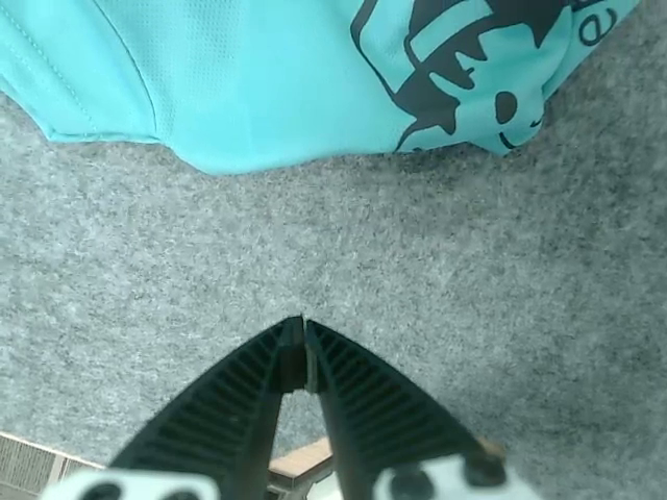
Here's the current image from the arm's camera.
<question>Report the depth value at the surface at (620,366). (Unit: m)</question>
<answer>0.226</answer>
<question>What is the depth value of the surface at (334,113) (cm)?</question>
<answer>15.3</answer>
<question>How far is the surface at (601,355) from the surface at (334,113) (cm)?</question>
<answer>17.4</answer>
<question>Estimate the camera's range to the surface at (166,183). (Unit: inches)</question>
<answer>7.8</answer>
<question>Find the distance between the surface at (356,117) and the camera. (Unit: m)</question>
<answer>0.147</answer>
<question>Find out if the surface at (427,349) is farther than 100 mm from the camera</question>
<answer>yep</answer>
